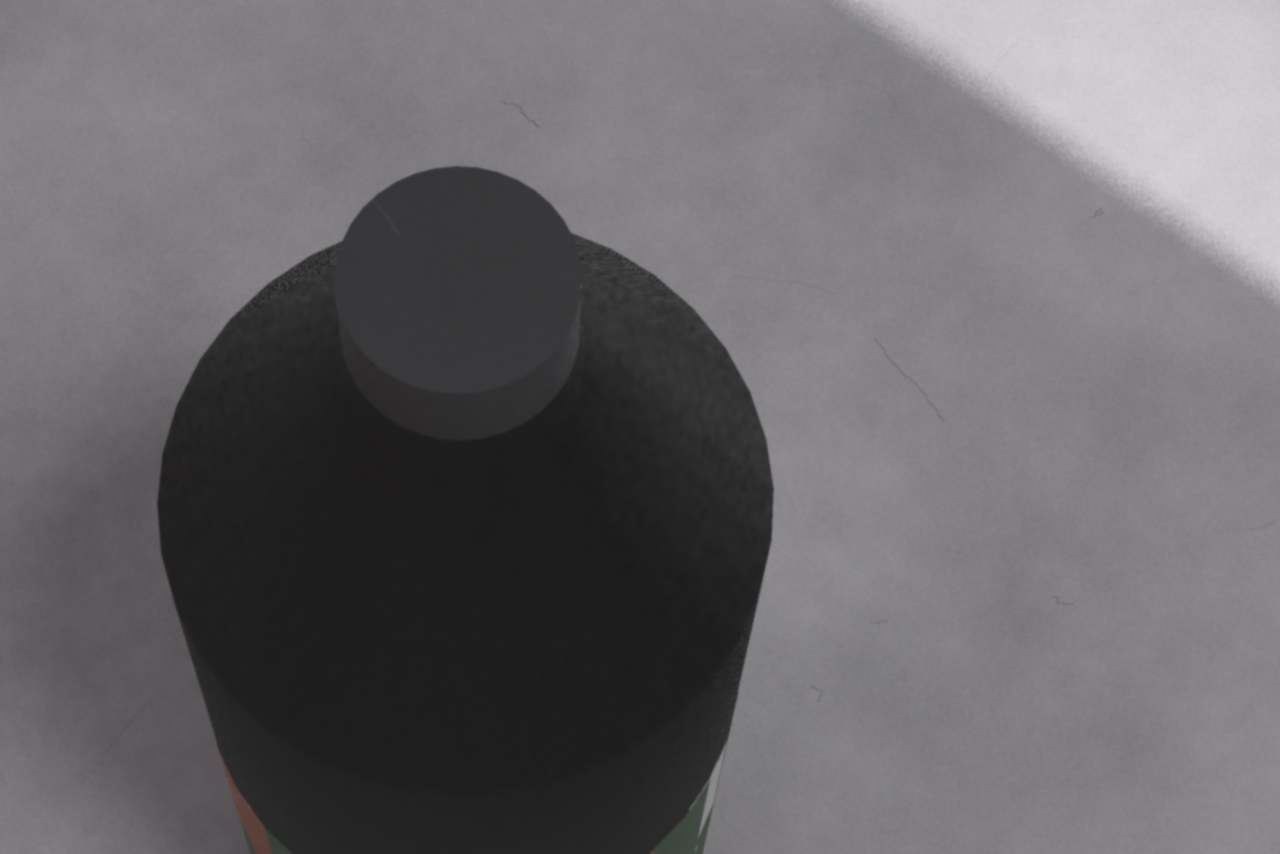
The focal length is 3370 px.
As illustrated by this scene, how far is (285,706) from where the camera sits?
1.522 ft

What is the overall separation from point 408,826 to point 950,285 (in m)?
0.297

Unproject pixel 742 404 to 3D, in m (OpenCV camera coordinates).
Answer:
(0.015, -0.003, 0.483)

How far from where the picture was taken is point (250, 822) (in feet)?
1.835

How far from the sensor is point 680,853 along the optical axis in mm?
572

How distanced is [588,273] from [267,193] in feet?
0.999

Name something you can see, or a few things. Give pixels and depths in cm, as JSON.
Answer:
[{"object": "bottle", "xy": [467, 539], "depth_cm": 43.4}]

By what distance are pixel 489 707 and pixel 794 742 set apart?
0.263 metres

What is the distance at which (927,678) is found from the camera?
2.353 ft

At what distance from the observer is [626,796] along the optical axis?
1.620ft

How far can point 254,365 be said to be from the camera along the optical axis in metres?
0.460

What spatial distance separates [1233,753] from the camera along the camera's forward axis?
714 millimetres

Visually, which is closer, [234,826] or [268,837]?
[268,837]

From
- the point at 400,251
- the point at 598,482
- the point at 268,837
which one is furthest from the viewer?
the point at 268,837

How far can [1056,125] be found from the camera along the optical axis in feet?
2.509

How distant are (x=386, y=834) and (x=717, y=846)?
21.8 cm

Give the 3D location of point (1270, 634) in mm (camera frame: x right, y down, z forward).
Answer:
(135, 45, 723)

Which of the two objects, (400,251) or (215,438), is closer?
(400,251)
